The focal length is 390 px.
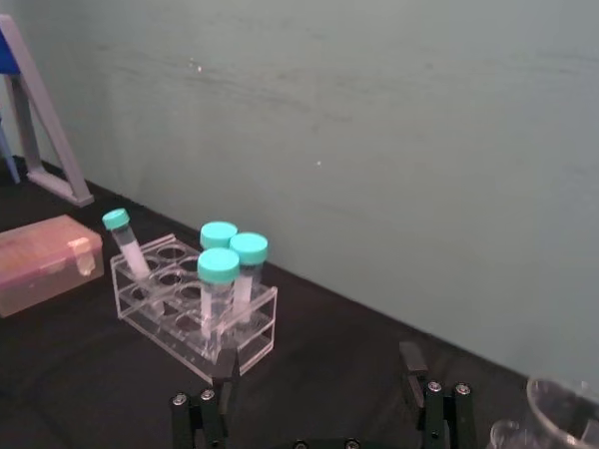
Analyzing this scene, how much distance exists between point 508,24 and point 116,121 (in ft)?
3.14

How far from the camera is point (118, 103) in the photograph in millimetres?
1038

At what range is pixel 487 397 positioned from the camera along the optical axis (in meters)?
0.38

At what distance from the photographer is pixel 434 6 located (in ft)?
1.86

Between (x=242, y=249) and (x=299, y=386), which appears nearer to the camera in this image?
(x=242, y=249)

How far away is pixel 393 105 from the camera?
65.0cm

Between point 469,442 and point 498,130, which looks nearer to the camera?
point 469,442

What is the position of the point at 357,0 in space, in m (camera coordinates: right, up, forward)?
(0.093, 0.359, 0.622)

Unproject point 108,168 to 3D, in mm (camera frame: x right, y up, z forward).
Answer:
(-575, 170, 1180)

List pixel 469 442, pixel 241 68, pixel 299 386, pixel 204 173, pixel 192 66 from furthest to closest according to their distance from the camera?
1. pixel 204 173
2. pixel 192 66
3. pixel 241 68
4. pixel 299 386
5. pixel 469 442

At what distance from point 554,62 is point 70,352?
26.15 inches

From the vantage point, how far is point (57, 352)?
37.0 cm

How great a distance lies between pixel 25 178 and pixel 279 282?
0.53m

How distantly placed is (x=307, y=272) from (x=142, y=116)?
0.58 m

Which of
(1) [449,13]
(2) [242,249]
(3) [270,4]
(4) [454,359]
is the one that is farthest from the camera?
(3) [270,4]

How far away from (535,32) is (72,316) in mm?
663

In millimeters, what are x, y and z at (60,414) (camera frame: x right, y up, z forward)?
(-193, -153, 316)

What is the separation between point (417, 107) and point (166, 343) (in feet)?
1.66

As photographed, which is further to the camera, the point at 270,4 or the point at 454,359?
the point at 270,4

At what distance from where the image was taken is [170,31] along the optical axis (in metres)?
0.85

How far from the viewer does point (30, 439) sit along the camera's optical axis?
0.29 metres

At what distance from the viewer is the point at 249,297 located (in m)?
0.36

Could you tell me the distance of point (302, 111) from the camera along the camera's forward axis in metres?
0.75
